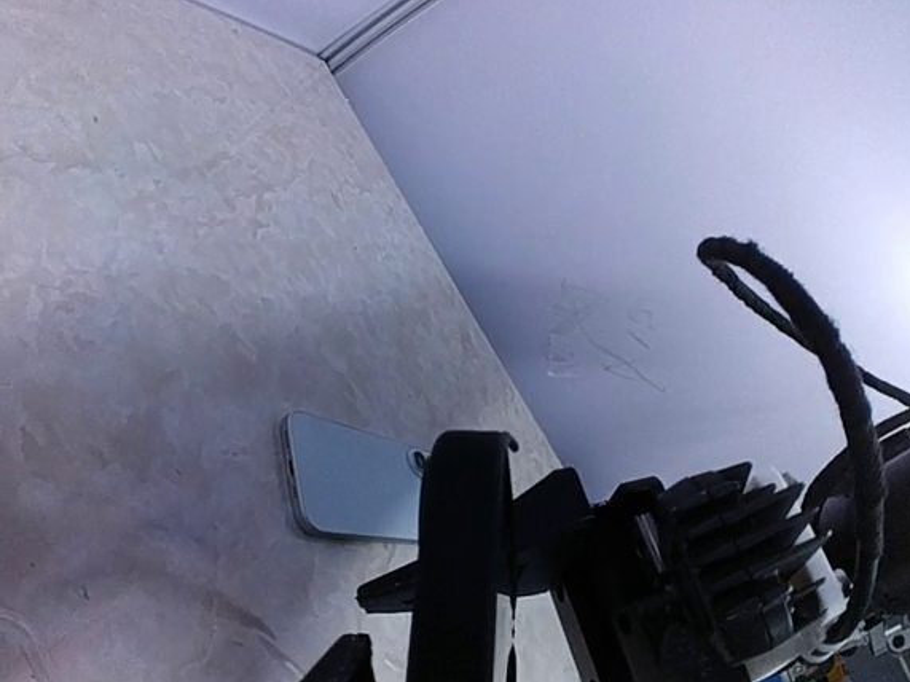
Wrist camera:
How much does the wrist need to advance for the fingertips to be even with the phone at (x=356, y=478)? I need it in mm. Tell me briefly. Roughly 194 mm ahead of the tips.
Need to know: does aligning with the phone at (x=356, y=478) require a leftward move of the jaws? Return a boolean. True
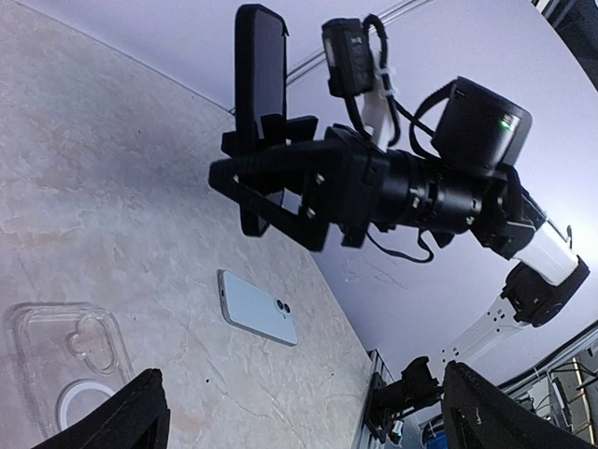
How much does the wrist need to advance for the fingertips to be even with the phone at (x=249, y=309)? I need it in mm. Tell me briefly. Roughly 243 mm ahead of the tips.
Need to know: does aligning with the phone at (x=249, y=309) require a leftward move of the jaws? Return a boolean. True
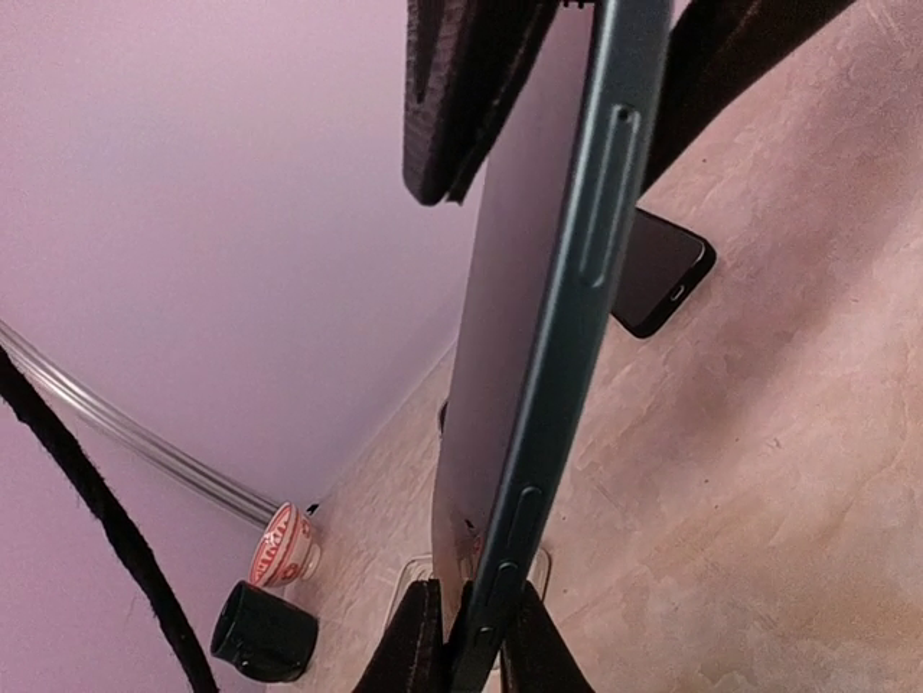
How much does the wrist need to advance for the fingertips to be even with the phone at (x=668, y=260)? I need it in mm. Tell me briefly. Roughly 231 mm ahead of the tips.
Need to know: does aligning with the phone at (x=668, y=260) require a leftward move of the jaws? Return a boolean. False
